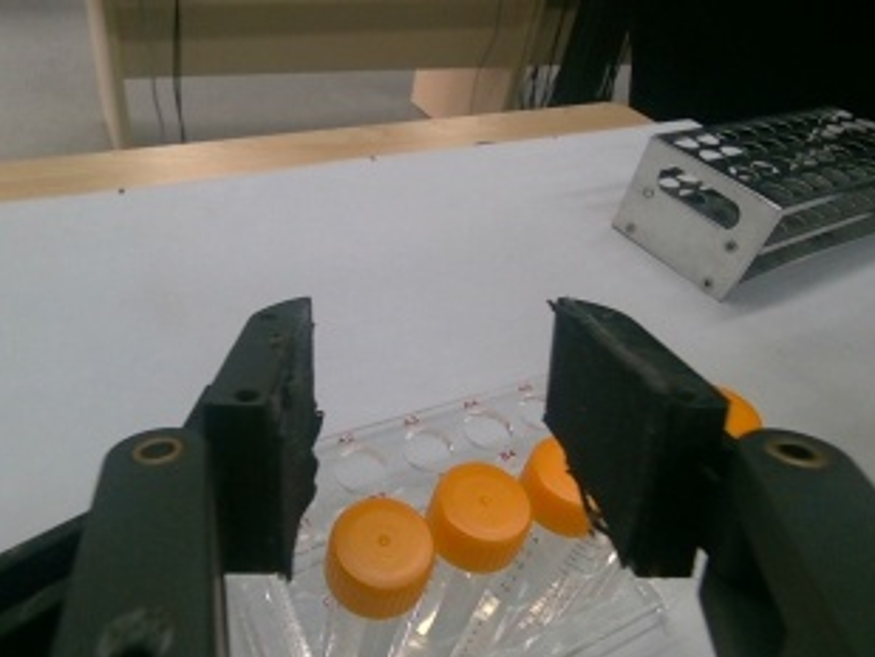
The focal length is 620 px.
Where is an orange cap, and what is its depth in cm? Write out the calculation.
Pixel: (380, 545)
Endpoints: (379, 499), (379, 618)
Span in pixels = 618 - 499 = 119 px
Real span ≈ 2.2 cm
Depth = focal length · real span / span in pixels = 620 · 2.2 / 119 = 11.5 cm
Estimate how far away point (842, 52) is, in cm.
101.9
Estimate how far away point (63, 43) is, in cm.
250.2
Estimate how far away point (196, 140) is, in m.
2.00
